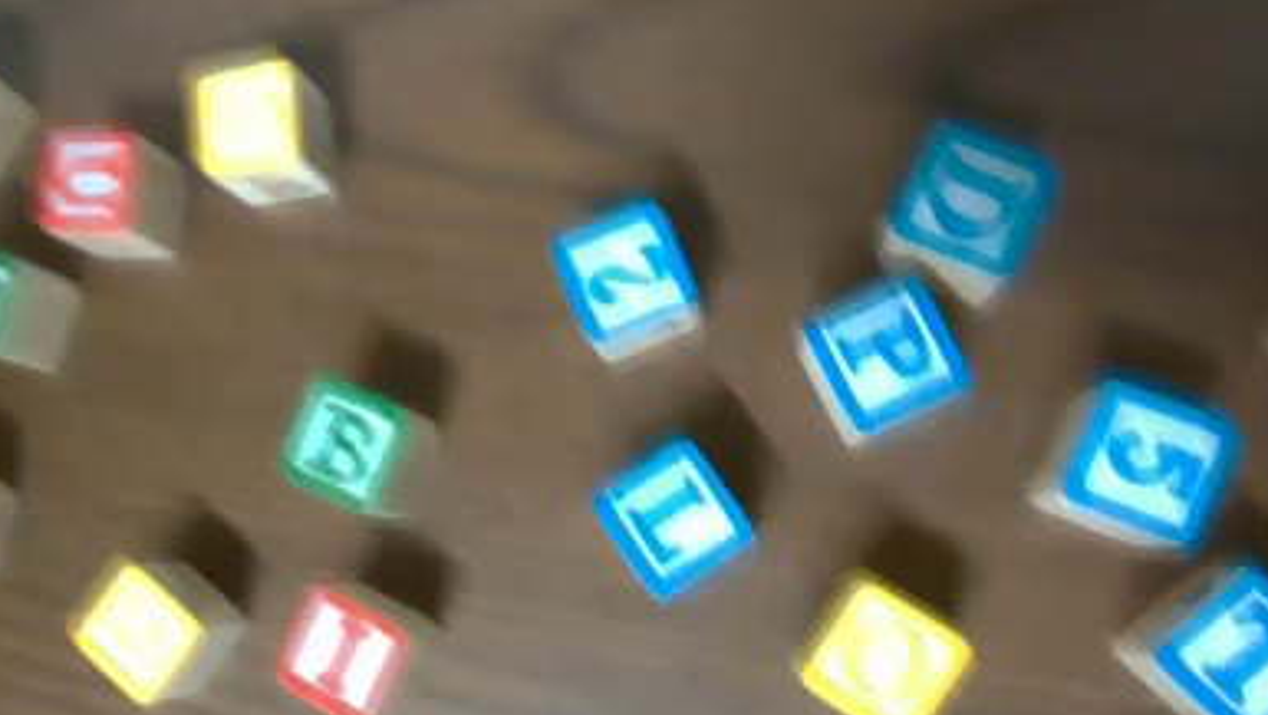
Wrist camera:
- With x increasing rightward in the image, would sorting the list [the similar blue cube at 673,518, the yellow cube at 887,660] by descending x leave it unchanged?
- no
- After a horizontal flip of this frame, like a selfie preview, where would the yellow cube at 887,660 appear: left or right?
- left
